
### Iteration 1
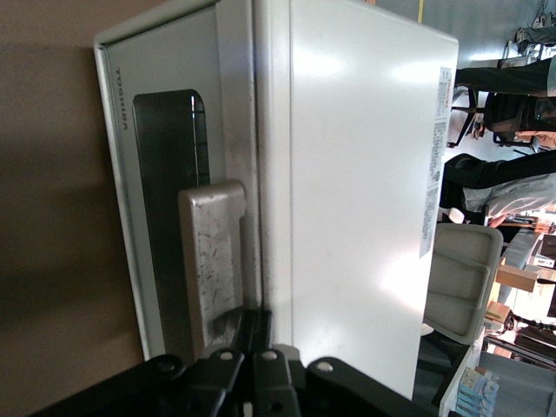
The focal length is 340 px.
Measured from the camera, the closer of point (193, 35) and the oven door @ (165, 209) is point (193, 35).
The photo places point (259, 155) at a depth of 13.9 centimeters.

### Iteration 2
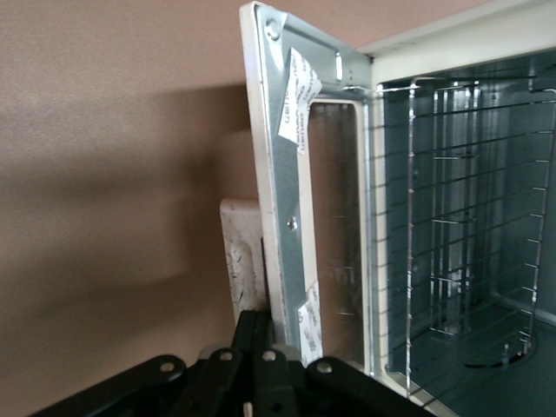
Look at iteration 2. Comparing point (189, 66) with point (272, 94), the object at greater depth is point (189, 66).
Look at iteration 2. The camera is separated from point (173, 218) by 23.6 centimeters.
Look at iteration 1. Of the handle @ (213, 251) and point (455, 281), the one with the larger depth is point (455, 281).
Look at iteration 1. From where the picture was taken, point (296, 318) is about 17.0 centimeters away.
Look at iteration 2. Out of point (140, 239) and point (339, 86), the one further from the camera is point (140, 239).
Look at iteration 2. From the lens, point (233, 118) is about 24.6 centimeters away.
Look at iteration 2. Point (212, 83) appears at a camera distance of 23.4 centimeters.
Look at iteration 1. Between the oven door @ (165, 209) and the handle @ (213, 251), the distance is 9.0 centimeters.
